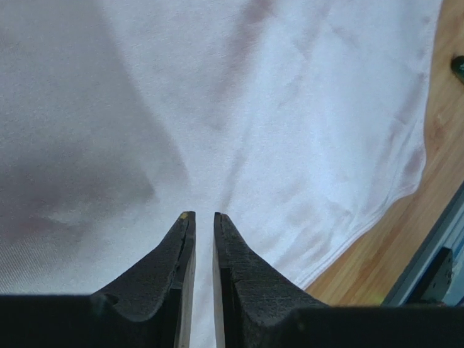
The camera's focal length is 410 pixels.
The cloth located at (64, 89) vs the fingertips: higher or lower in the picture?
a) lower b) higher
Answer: b
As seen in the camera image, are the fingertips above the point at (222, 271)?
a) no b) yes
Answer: b
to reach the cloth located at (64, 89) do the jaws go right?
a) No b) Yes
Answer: a
